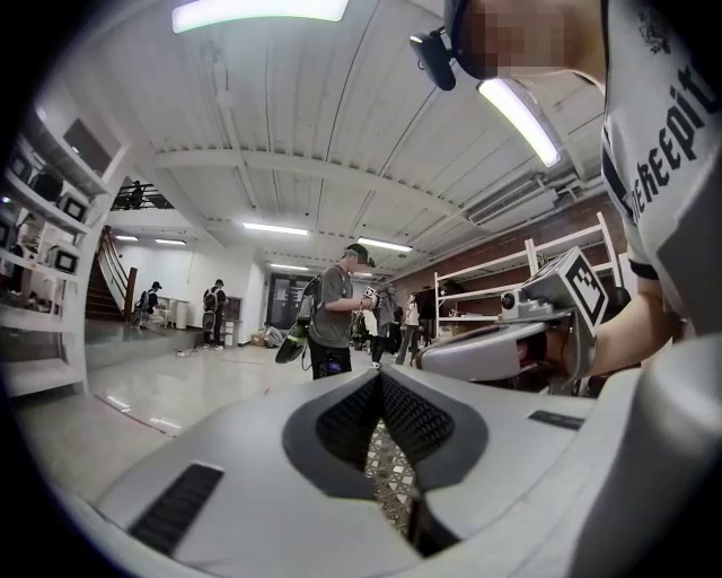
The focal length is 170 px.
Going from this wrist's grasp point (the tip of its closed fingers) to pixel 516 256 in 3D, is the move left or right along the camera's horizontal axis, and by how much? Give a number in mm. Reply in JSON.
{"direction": "right", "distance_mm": 2096}

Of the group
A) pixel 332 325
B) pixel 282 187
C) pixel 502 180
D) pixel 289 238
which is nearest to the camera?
pixel 332 325

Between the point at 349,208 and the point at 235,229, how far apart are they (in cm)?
269.6

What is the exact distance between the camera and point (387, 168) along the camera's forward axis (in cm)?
192.8

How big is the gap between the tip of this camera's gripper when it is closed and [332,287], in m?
1.21

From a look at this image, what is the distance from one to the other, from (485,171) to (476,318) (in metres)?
2.17

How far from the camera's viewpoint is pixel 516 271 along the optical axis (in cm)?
236.2

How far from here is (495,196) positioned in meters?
2.01

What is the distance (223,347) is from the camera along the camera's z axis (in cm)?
318.2

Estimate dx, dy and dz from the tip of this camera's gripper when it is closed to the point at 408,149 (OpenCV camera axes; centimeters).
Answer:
(47.8, -166.0, 151.0)

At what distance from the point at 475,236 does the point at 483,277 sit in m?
1.01

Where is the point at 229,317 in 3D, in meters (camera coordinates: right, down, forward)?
(-3.473, 0.755, 3.588)

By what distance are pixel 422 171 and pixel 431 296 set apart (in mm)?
2386

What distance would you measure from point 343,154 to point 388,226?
1843 millimetres

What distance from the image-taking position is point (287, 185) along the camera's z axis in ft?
7.35

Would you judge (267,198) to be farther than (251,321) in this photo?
No

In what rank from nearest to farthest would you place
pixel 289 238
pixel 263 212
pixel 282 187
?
1. pixel 282 187
2. pixel 263 212
3. pixel 289 238

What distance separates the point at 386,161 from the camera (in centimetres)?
183.3

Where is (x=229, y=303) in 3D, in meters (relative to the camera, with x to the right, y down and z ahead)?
(-3.533, 0.389, 3.674)

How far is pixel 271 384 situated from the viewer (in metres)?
1.94

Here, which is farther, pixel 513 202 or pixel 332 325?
pixel 513 202

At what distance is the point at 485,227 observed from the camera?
263.6 centimetres

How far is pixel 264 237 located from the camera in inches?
147.98

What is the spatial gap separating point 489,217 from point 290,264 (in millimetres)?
4742

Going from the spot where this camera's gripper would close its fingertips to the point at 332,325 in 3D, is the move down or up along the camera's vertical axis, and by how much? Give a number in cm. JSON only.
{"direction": "down", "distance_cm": 22.6}

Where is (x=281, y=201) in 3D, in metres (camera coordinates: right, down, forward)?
(-1.498, -1.521, 2.613)

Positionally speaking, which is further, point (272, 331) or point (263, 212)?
point (272, 331)
